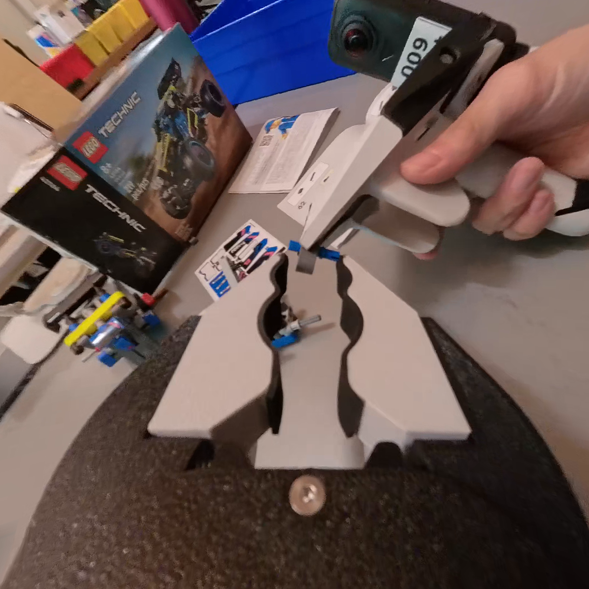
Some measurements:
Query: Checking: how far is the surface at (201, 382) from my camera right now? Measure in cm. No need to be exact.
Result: 8 centimeters
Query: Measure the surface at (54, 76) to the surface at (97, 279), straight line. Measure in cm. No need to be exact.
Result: 165 centimeters
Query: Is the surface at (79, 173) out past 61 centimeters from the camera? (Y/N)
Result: N
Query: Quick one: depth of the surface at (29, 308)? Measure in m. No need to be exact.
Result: 0.45 meters
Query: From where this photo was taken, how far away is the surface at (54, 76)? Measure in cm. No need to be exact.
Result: 133 centimeters
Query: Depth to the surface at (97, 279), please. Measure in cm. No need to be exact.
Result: 27 centimeters
